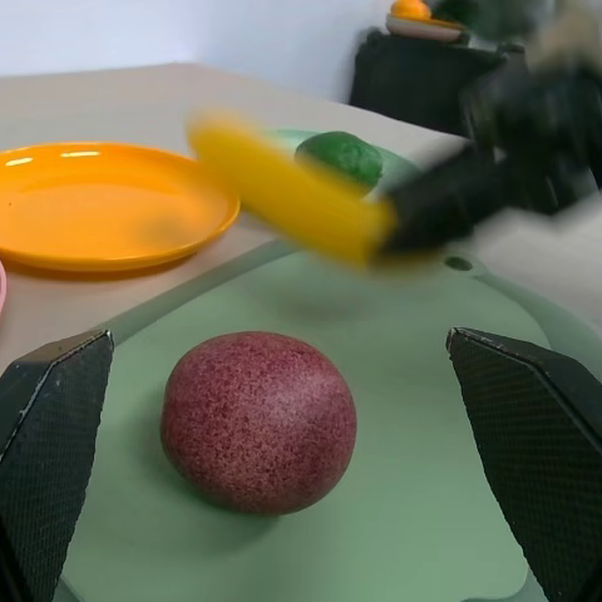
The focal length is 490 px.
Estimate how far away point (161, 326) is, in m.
0.249
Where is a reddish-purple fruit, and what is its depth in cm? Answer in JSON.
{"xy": [257, 420], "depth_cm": 14.2}
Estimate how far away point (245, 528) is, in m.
0.161
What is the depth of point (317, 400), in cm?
15.0
